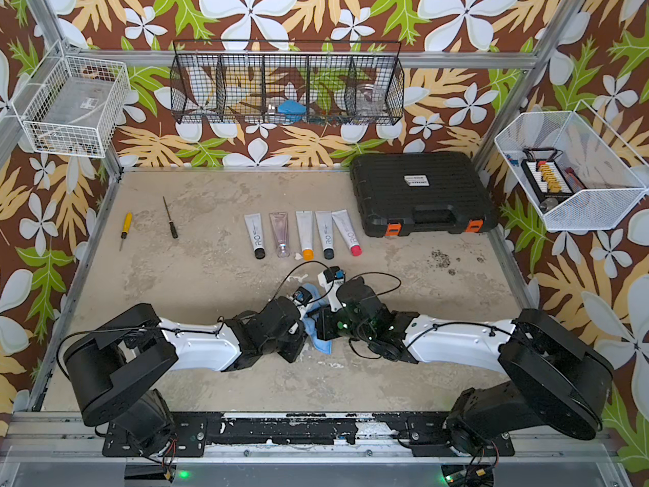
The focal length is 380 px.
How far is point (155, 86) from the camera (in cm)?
103.5
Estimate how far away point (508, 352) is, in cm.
46.5
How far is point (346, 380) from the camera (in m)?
0.833
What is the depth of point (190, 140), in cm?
119.1
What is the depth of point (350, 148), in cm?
120.9
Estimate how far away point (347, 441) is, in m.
0.757
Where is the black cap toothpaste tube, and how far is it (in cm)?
(253, 221), 109.1 cm
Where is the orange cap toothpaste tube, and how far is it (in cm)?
(304, 218), 109.7 cm
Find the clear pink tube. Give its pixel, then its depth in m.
(280, 220), 1.106 m
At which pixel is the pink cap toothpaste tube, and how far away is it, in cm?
(341, 217), 110.9 cm
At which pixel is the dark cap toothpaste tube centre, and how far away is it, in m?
(325, 222), 1.080 m
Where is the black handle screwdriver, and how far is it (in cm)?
(174, 229), 106.4 cm
